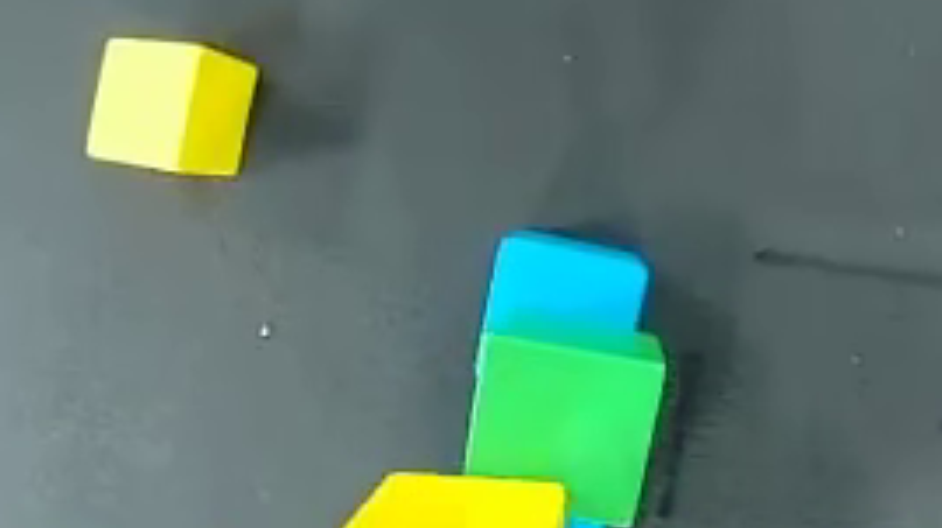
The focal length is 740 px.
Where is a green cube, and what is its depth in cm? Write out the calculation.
Position in the image: (565, 389)
Opposite edges: (475, 408), (652, 433)
Apparent span = sqrt((652 - 475)**2 + (433 - 408)**2) = 179 px
Real span ~ 3.0 cm
Depth = focal length * real span / apparent span = 740 * 3.0 / 179 = 12.4 cm
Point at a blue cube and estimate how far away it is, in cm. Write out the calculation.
Position in the image: (558, 281)
Opposite edges: (492, 281), (646, 281)
Apparent span = 646 - 492 = 154 px
Real span ~ 3.1 cm
Depth = focal length * real span / apparent span = 740 * 3.1 / 154 = 14.9 cm
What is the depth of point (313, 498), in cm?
19.4
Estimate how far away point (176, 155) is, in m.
0.155
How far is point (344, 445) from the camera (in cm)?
19.0
